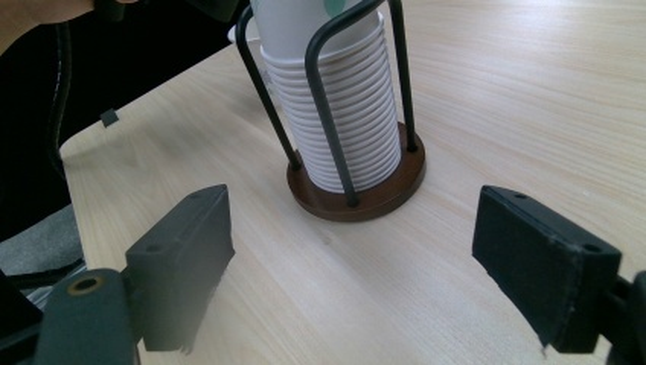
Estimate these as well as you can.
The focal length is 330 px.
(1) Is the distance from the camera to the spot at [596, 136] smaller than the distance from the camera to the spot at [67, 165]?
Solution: Yes
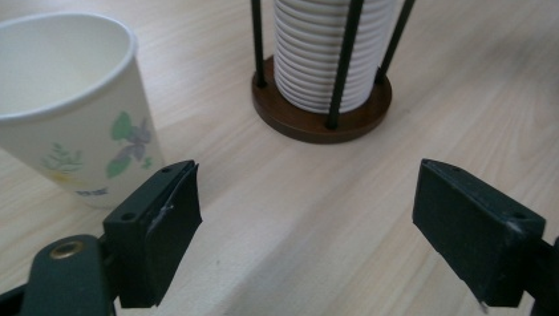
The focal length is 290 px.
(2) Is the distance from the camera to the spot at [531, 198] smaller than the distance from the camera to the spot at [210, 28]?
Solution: Yes
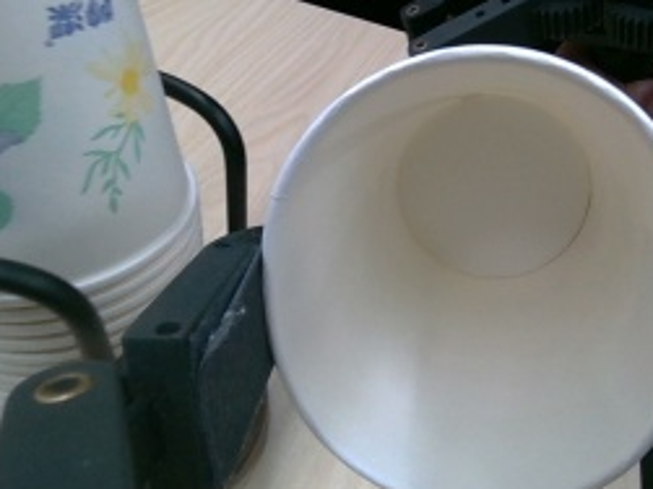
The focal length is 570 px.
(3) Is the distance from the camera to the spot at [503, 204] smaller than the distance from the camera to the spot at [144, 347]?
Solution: No
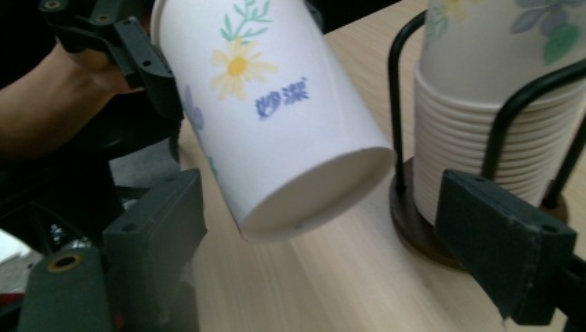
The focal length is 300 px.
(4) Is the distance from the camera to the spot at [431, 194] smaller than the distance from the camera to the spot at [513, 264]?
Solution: No
